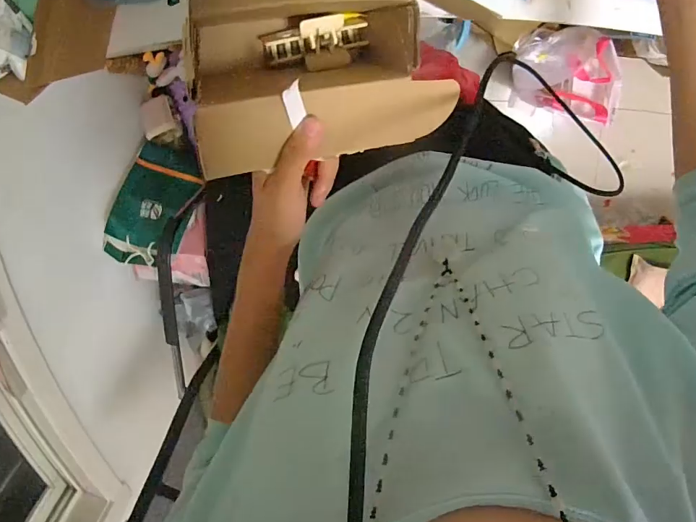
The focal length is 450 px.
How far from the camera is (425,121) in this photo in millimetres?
312

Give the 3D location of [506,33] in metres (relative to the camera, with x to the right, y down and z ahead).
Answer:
(0.345, -0.504, 0.845)

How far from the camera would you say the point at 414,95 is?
301 millimetres

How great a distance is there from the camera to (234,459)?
0.769ft

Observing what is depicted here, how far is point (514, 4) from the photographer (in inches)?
16.75

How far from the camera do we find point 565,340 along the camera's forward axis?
0.693 feet

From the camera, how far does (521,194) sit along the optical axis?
382 millimetres

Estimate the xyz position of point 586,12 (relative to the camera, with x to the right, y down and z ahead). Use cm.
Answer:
(27.5, -28.8, 40.4)

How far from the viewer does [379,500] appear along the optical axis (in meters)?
0.179

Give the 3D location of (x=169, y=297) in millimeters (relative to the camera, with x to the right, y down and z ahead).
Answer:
(-376, 81, 877)

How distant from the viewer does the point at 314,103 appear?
0.968ft

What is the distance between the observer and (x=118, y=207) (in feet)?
3.288

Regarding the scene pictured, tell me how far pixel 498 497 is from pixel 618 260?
940 millimetres
